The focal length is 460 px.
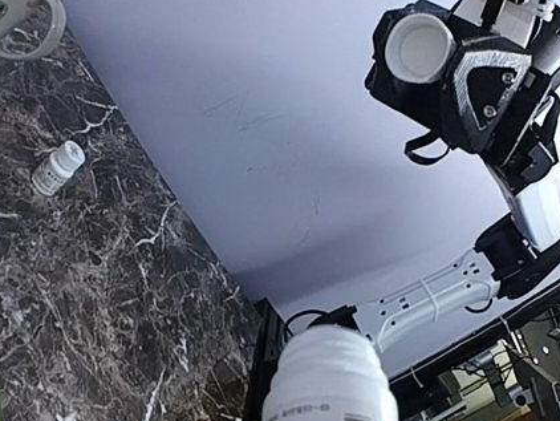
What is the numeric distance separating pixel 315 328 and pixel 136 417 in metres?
0.289

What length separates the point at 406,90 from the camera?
0.241 meters

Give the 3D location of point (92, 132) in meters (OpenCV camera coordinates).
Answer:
(-0.241, -0.103, 0.548)

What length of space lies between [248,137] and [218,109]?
7.0 cm

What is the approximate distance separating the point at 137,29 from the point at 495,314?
838 millimetres

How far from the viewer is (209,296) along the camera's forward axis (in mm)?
600

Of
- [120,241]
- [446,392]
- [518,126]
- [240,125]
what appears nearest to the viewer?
[518,126]

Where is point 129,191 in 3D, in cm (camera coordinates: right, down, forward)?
(-19.0, -2.5, 55.7)

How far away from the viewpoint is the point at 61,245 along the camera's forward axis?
1.233 feet

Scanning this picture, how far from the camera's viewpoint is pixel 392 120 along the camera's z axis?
28.69 inches

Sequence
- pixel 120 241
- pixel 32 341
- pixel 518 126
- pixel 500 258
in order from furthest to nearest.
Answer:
pixel 500 258 → pixel 120 241 → pixel 32 341 → pixel 518 126

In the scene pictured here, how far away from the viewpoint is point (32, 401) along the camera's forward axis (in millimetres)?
249

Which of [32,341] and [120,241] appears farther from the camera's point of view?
[120,241]

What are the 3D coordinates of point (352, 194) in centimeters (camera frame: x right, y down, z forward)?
(12.1, -2.7, 76.1)

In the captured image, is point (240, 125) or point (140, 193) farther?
point (240, 125)

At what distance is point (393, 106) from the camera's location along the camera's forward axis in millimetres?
249

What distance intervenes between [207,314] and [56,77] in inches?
14.33

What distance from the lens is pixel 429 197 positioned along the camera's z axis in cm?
75.3

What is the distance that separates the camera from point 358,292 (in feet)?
2.634

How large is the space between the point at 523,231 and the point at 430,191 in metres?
0.281

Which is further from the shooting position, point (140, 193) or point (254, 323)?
point (254, 323)

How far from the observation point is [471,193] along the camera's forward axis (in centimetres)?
74.6

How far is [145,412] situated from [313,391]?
0.310m
